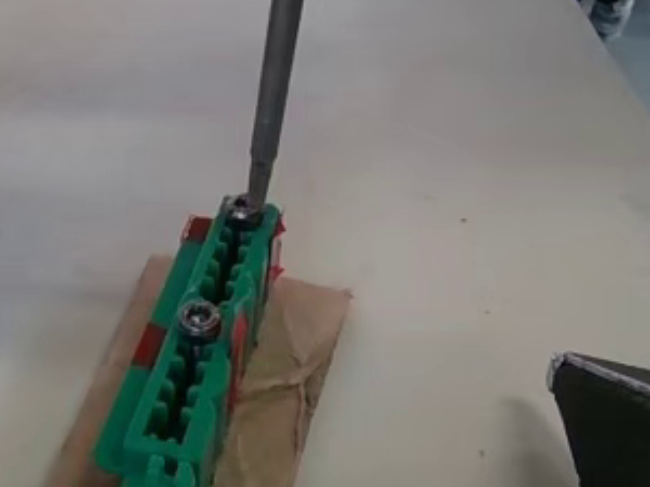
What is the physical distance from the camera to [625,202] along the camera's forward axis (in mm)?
154

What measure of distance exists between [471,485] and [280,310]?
0.04 metres

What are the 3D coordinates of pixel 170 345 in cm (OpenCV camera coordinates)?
(-1.8, 1.2, 9.8)

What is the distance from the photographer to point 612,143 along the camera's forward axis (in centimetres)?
16.8

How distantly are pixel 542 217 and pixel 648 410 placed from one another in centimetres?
6.7

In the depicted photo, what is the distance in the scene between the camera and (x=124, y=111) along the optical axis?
0.17 meters

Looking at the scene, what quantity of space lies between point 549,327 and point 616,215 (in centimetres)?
3.2

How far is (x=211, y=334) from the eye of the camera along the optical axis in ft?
0.32

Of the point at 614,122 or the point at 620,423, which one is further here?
the point at 614,122

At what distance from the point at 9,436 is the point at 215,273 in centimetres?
3.4

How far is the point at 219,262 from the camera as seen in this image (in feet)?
0.37

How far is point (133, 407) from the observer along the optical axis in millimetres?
96

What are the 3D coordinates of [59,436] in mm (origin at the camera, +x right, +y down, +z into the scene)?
(-34, 25, 105)

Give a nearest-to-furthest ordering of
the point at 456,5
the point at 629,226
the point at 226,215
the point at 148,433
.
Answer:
the point at 148,433 → the point at 226,215 → the point at 629,226 → the point at 456,5

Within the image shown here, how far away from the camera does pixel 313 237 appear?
14.0 cm

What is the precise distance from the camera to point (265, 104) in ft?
0.33

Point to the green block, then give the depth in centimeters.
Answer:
(196, 373), 9.7 centimeters

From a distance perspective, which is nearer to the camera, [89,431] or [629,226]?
[89,431]
